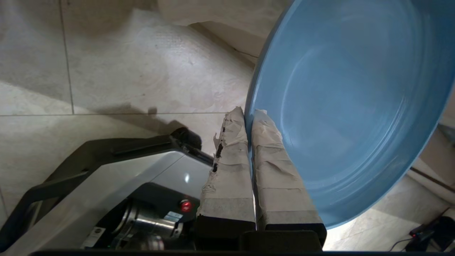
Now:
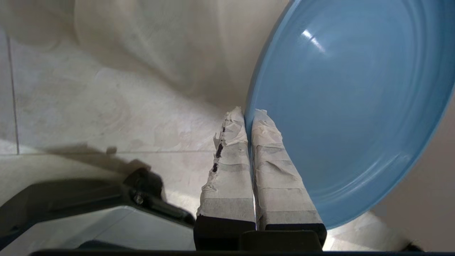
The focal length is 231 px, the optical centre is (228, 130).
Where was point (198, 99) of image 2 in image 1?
[231, 58]
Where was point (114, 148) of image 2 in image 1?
[155, 109]
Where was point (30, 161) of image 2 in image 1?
[83, 121]
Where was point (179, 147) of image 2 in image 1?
[213, 108]
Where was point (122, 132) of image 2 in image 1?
[161, 93]
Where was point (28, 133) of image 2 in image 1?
[80, 94]
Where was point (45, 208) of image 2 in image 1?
[106, 153]
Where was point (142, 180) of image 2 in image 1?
[183, 135]
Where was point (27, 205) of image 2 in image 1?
[90, 152]
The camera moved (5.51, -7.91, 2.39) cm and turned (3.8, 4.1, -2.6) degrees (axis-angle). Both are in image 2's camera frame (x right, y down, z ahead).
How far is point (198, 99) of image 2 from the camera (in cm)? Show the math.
In image 1: (231, 58)
Lens distortion: small
Corrected for the turn = (231, 58) rotated by (-3.8, -4.1, 2.6) degrees = (217, 74)
Shift in y = 74 − 99 = -25 px
Pixels from centre = 74 − 130 = -56 px
Depth = (focal length × move down − pixels from centre × move ahead) / shift = (231 × (-7.91) − (-56) × 2.39) / (-25) = (-1827.21 − (-133.84)) / (-25) = -1693.37 / (-25) = 67.7 cm
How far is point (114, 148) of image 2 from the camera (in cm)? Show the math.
In image 1: (155, 109)
Lens distortion: small
Corrected for the turn = (155, 109) rotated by (-3.8, -4.1, 2.6) degrees = (137, 120)
Shift in y = 120 − 148 = -28 px
Pixels from centre = 120 − 130 = -10 px
Depth = (focal length × move down − pixels from centre × move ahead) / shift = (231 × (-7.91) − (-10) × 2.39) / (-28) = (-1827.21 − (-23.9)) / (-28) = -1803.31 / (-28) = 64.4 cm
